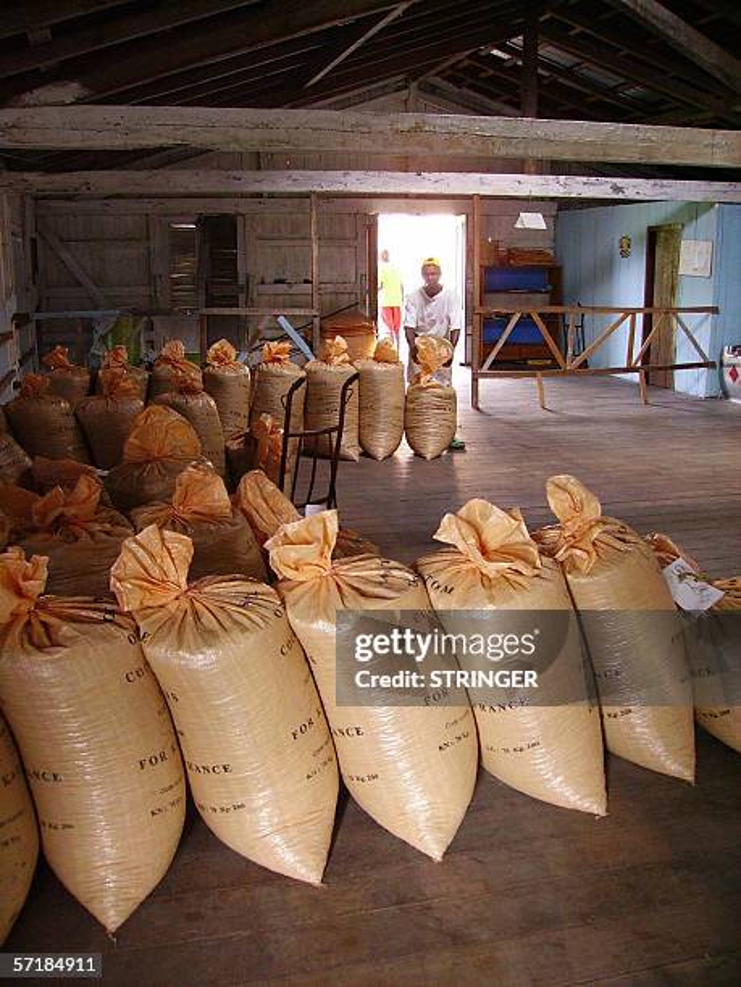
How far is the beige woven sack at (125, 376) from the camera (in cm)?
505.1
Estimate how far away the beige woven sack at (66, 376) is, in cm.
505.5
